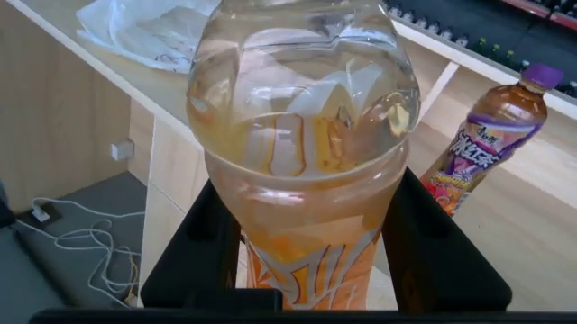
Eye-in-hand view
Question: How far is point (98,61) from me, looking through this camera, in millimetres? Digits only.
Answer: 446

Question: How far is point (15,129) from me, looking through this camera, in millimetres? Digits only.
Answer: 1020

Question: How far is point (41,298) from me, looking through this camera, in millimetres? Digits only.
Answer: 1026

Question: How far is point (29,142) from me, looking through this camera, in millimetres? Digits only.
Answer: 1078

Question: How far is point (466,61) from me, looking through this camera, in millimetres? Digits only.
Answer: 538

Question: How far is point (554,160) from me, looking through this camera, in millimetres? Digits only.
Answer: 590

